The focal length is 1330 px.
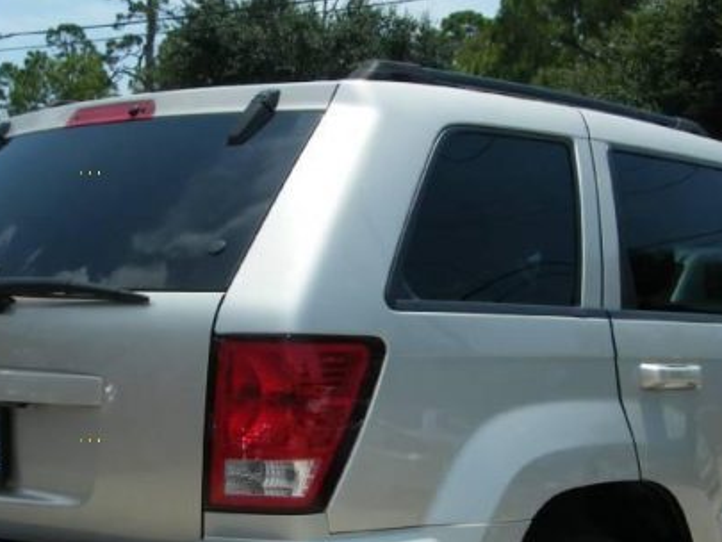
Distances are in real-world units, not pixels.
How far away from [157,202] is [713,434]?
1643 mm

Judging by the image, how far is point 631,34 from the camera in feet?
74.8

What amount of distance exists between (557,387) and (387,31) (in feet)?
104

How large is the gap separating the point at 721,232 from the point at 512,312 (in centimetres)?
116

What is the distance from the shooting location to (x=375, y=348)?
2830mm

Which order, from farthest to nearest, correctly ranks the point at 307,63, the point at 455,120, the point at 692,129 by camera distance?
the point at 307,63, the point at 692,129, the point at 455,120

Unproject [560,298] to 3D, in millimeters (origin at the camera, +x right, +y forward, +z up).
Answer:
(507, 3355, -70)

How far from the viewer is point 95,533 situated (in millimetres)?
2935

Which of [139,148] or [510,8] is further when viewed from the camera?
[510,8]

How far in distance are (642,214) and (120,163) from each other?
144 centimetres

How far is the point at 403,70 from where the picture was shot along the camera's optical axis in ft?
11.1

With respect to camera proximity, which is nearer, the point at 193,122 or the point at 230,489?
the point at 230,489

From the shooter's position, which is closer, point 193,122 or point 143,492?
point 143,492

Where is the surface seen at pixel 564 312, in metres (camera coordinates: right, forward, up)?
(0.51, 3.31, -0.10)

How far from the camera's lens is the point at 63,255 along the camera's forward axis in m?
3.23

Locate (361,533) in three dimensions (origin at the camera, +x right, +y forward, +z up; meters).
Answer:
(0.00, 2.75, -0.55)

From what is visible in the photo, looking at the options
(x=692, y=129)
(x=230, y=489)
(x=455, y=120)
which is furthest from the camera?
(x=692, y=129)

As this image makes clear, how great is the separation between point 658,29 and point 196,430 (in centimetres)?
2035

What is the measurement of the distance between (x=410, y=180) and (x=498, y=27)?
129ft

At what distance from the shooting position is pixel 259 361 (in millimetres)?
2752

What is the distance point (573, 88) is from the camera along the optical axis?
79.9 feet

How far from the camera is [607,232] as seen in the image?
3553 mm

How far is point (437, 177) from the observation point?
3.18 metres
